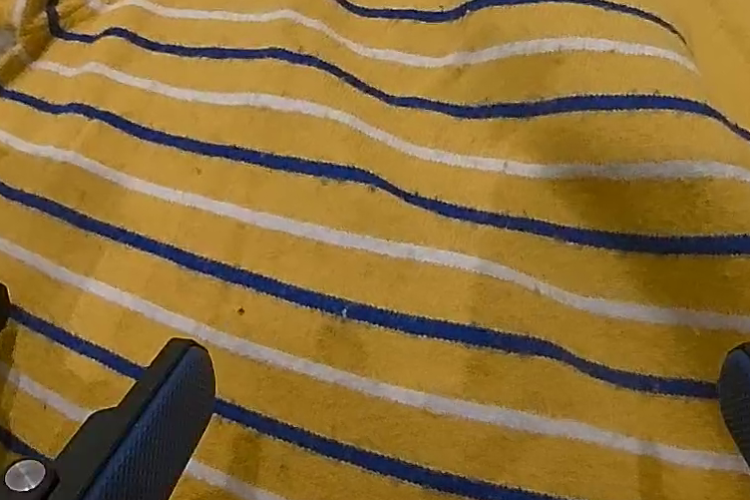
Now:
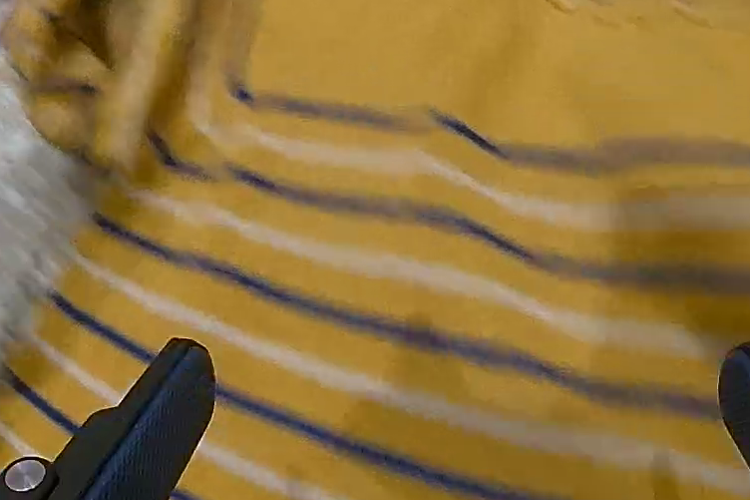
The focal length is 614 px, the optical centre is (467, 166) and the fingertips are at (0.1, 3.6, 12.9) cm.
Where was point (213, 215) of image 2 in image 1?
[92, 69]
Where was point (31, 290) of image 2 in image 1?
out of view
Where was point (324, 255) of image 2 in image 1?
[189, 96]
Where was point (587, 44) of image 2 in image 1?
out of view
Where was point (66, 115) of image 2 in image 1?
out of view
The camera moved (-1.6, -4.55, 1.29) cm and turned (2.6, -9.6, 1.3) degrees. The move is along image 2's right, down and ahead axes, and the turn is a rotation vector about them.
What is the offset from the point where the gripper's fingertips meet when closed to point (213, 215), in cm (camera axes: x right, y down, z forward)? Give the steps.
In image 1: (92, 69)
Lens distortion: too large to triangulate
Depth by eye: about 22.9 cm
Right of the camera: about -10.1 cm
Down from the camera: about 1.9 cm
From the fingertips = (right, down, depth) - fingertips = (-10.1, 1.9, 22.9) - (0.1, 3.6, 12.9) = (-10.2, -1.7, 10.0) cm
Between the fingers? no
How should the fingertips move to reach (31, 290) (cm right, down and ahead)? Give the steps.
In image 1: out of view, so can't triangulate
Depth by eye: about 22.5 cm
Right of the camera: about -20.0 cm
Down from the camera: about 5.7 cm
From the fingertips = (right, down, depth) - fingertips = (-20.0, 5.7, 22.5) - (0.1, 3.6, 12.9) = (-20.1, 2.1, 9.6) cm
Between the fingers? no
